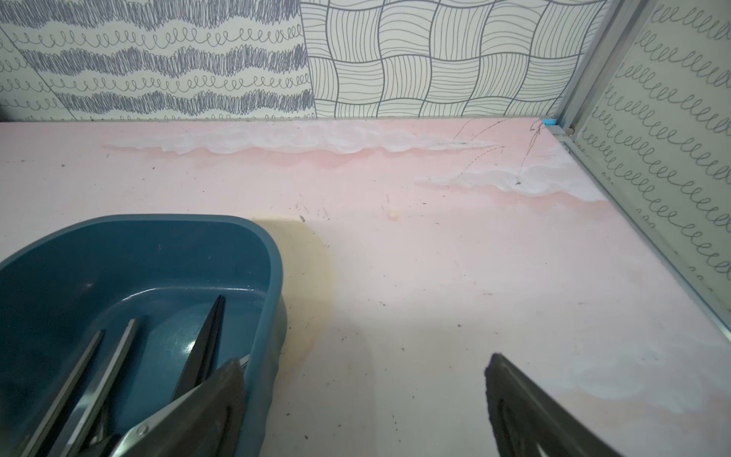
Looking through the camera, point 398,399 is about 15.5cm away.
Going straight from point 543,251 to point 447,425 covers 15.9cm.
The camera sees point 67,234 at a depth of 16.1cm.
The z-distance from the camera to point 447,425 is 14.6cm.
